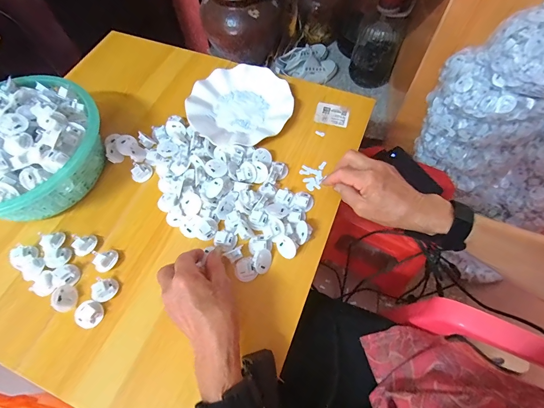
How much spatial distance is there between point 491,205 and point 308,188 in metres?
0.793

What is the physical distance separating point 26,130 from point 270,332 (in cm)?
41.6

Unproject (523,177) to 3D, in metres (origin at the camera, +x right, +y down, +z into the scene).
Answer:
(0.671, -0.069, 0.803)

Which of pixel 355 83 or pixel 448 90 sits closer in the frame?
pixel 448 90

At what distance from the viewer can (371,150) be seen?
29.89 inches

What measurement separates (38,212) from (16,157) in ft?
0.272

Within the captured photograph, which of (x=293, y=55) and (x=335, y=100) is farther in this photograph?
(x=293, y=55)

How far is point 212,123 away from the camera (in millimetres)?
530

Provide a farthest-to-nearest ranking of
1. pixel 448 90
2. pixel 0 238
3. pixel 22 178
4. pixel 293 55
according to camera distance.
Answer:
pixel 293 55 → pixel 448 90 → pixel 0 238 → pixel 22 178

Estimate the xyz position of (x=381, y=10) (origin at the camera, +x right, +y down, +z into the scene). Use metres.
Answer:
(0.345, -0.610, 0.949)

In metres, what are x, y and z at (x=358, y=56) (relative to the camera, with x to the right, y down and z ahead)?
(0.323, -0.549, 1.118)

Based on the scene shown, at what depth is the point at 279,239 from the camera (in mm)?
415

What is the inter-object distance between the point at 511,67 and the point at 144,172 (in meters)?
0.683

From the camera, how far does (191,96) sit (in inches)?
21.24

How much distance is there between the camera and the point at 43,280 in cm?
40.1

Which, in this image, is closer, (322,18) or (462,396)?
(462,396)

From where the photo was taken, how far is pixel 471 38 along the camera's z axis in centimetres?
83.7

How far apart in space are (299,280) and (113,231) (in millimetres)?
283

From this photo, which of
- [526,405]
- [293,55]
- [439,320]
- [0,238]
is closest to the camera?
[526,405]

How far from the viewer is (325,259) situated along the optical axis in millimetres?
893

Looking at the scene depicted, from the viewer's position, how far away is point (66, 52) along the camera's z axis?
3.388 ft

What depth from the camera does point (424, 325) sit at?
17.83 inches

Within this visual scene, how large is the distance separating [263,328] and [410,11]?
1003 millimetres
